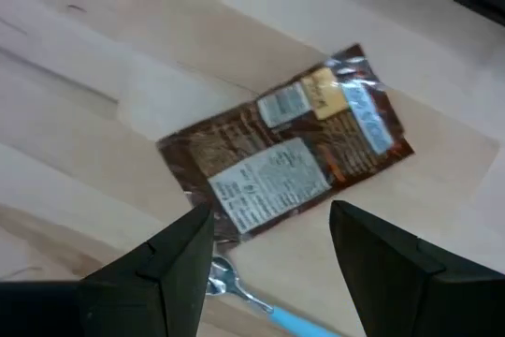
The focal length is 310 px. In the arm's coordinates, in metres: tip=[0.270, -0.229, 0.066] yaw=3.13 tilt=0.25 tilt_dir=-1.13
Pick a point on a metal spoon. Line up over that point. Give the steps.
Metal spoon: pixel (223, 279)
Spot straight below the gripper: (281, 182)
Offset right in the image ~ -0.036 m
Offset up in the image ~ -0.066 m
Image right, in the arm's axes = (cos(yaw), sin(yaw)) = (cos(3.13), sin(3.13)) = (-1.000, 0.012)
Image up, in the arm's axes = (-sin(yaw), cos(yaw)) = (-0.012, -1.000)
Move = offset right * image right + offset up * image up = -0.036 * (-1.000, 0.012) + (-0.066) * (-0.012, -1.000) = (0.037, 0.066) m
Goal = tip + move = (0.270, -0.229) + (0.037, 0.066) = (0.307, -0.163) m
Distance to move = sqrt(0.037**2 + 0.066**2) = 0.076 m
Lined up before the move (within 0.02 m)? 0.076 >= 0.02, so no
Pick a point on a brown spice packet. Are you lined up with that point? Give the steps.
Brown spice packet: pixel (271, 155)
Spot straight below the gripper: (281, 182)
Offset right in the image ~ -0.006 m
Offset up in the image ~ 0.016 m
Image right, in the arm's axes = (cos(yaw), sin(yaw)) = (cos(3.13), sin(3.13)) = (-1.000, 0.012)
Image up, in the arm's axes = (-sin(yaw), cos(yaw)) = (-0.012, -1.000)
Move = offset right * image right + offset up * image up = -0.006 * (-1.000, 0.012) + 0.016 * (-0.012, -1.000) = (0.006, -0.016) m
Goal = tip + move = (0.270, -0.229) + (0.006, -0.016) = (0.276, -0.245) m
Distance to move = sqrt(0.006**2 + (-0.016)**2) = 0.017 m
Lined up (within 0.02 m)? 0.017 < 0.02, so yes
